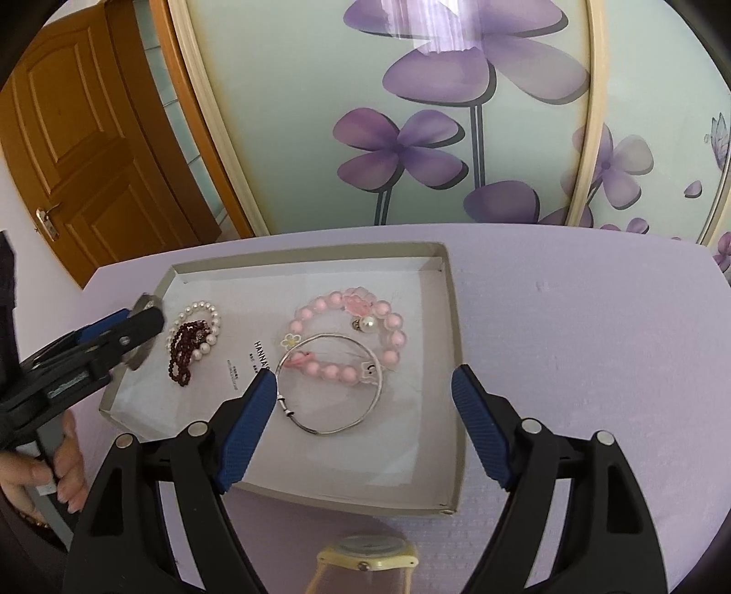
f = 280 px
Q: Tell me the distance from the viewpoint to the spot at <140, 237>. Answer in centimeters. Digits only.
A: 112.7
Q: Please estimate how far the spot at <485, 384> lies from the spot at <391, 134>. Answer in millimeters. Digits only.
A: 511
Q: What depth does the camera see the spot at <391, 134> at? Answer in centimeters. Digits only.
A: 50.0
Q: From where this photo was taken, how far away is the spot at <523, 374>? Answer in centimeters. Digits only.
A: 16.2
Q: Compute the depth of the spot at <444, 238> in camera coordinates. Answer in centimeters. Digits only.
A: 26.1
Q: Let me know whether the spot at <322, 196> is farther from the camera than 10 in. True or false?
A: True.
